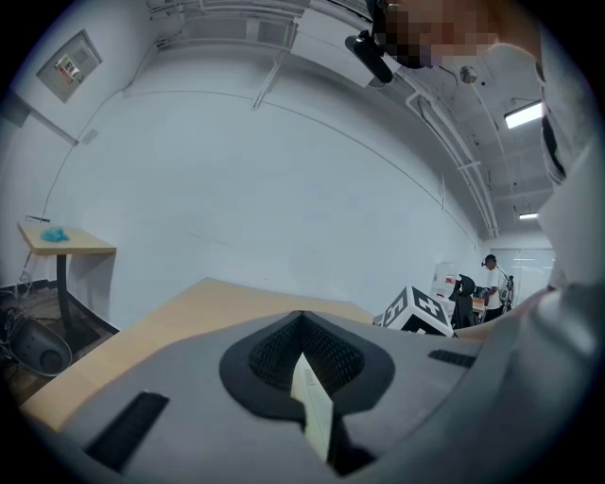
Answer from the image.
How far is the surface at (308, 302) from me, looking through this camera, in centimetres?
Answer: 83.9 centimetres
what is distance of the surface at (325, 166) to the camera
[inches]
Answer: 40.2 inches
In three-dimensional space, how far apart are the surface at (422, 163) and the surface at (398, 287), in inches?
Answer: 68.3 inches
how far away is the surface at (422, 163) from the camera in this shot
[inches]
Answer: 58.9 inches
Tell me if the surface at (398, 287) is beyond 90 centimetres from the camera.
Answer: Yes
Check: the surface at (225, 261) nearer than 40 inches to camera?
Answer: Yes
